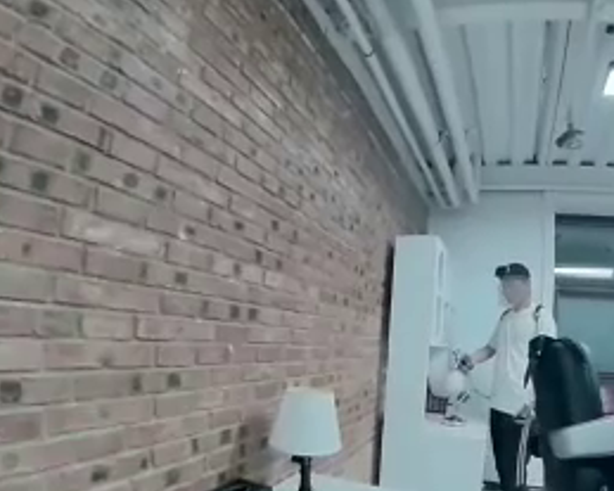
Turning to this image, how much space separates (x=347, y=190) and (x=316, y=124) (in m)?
0.370

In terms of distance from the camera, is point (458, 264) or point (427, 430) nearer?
point (427, 430)

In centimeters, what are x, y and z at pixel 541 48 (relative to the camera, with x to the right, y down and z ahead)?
(123.8, -119.4, 171.1)

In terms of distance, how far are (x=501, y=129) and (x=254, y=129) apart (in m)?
2.199

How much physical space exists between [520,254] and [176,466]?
2941mm

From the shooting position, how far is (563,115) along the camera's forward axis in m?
2.120

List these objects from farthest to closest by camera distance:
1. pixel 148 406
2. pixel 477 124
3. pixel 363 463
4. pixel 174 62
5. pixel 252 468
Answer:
pixel 477 124, pixel 363 463, pixel 252 468, pixel 174 62, pixel 148 406

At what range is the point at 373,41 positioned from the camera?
1.590 m

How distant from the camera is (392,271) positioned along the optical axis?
7.545ft

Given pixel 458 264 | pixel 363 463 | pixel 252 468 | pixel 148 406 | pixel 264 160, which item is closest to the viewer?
pixel 148 406

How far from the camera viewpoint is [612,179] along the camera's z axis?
2.515m

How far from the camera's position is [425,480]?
5.459 feet

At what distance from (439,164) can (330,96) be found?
1.137m

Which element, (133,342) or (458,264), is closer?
(133,342)

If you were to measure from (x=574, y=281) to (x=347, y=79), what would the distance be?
2650 millimetres

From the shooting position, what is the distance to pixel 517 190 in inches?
115.16

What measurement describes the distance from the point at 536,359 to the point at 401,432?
1.832 meters

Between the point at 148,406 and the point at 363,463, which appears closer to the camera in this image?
the point at 148,406

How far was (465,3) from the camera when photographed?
144.2 centimetres

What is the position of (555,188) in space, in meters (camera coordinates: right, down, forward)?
(2.145, -0.608, 2.734)

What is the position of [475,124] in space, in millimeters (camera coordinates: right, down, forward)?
(1214, -962, 2522)

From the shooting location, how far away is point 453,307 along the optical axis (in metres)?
2.809

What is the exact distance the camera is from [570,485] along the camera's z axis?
0.196 metres
